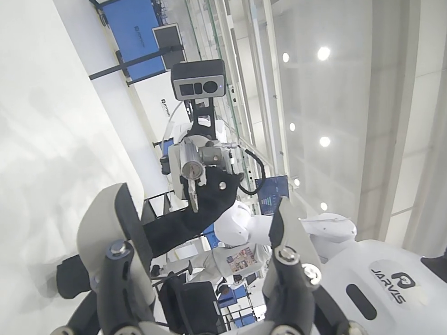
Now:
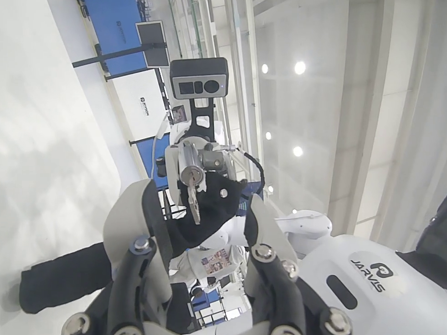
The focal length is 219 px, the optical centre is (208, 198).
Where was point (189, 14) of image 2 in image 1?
[205, 10]
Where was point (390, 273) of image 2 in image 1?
[412, 284]
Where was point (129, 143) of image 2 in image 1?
[153, 144]
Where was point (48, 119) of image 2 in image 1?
[72, 146]
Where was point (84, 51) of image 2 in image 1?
[104, 59]
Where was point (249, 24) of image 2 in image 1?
[267, 14]
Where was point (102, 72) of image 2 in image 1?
[124, 77]
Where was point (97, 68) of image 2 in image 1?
[119, 75]
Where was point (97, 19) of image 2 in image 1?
[116, 26]
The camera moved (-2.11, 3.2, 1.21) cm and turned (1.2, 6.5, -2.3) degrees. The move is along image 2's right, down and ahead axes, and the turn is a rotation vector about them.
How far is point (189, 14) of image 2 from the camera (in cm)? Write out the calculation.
Match in image 1: (205, 10)
Lens distortion: too large to triangulate
Estimated depth ≈ 463.0 cm
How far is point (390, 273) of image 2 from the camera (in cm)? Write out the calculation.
Match in image 1: (412, 284)
Lens distortion: too large to triangulate
Estimated depth ≈ 36.0 cm
